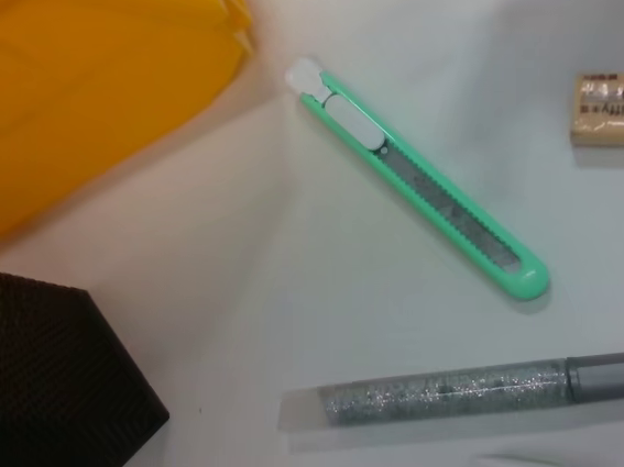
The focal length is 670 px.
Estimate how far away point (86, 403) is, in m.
0.226
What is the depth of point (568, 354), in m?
0.215
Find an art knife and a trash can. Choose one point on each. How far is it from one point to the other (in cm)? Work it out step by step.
Art knife: pixel (423, 206), depth ≈ 23.6 cm
Trash can: pixel (100, 64), depth ≈ 23.5 cm
Offset in the image plane ≈ 12.3 cm
Depth offset = 23.6 − 23.5 = 0.1 cm
Straight-line distance = √(offset in the image plane² + depth offset²) = √(12.3² + 0.1²) = 12.3 cm
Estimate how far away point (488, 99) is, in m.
0.247
